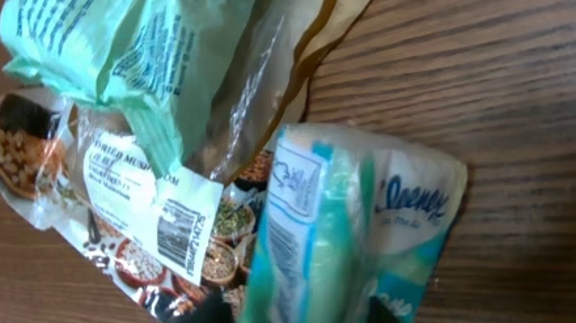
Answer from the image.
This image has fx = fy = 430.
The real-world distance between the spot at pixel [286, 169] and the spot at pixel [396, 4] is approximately 7.6 centimetres.
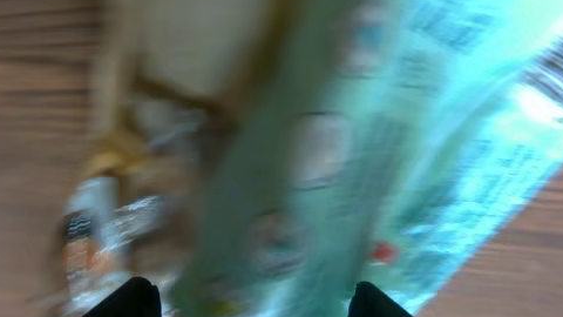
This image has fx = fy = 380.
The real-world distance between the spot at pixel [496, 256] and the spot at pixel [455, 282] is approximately 2.5 centimetres.
